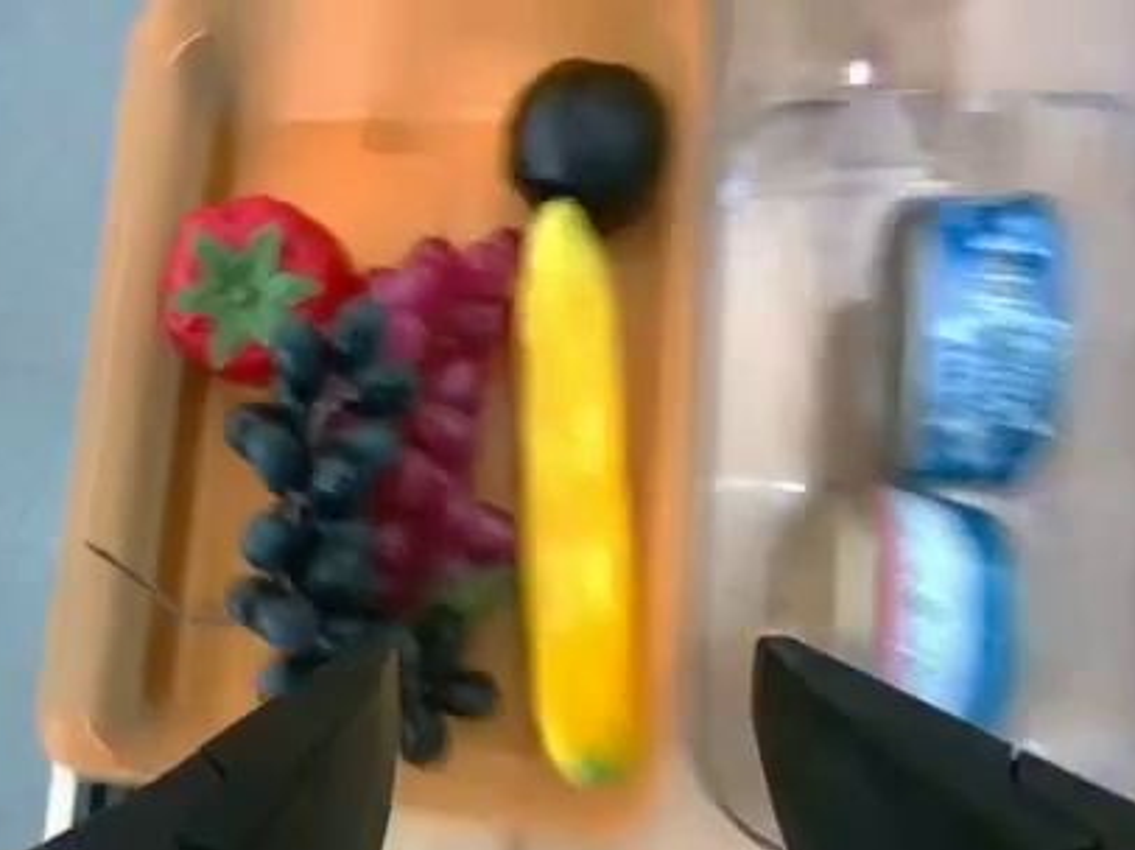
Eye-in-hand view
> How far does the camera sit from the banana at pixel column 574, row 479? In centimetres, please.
27.9 centimetres
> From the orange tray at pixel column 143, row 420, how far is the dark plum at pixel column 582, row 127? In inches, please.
6.8 inches
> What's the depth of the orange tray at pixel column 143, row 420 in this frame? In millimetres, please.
308 millimetres
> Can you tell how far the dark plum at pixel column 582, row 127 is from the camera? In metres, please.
0.282 metres
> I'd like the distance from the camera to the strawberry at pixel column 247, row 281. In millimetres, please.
283 millimetres
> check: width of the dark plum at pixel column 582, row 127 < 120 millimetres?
Yep
